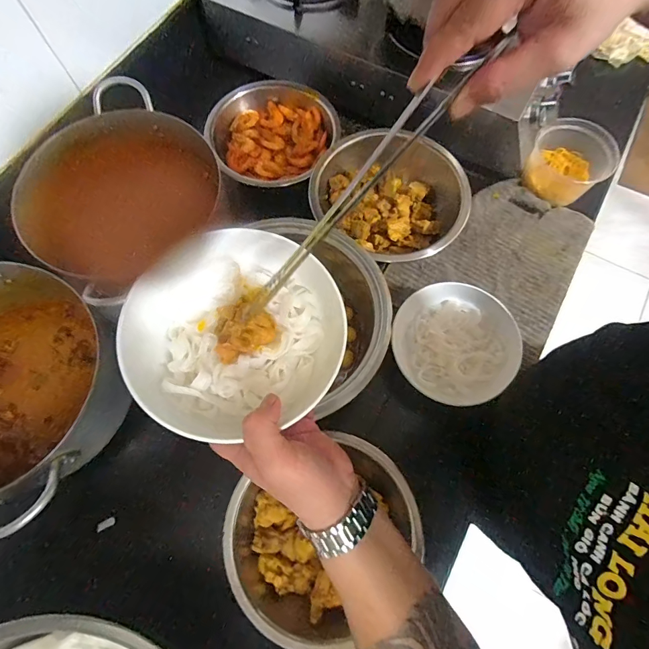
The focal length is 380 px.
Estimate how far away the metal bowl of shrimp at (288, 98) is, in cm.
62.8
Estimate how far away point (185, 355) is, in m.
0.290
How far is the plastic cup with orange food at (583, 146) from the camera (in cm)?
64.0
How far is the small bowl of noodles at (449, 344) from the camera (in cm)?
54.0
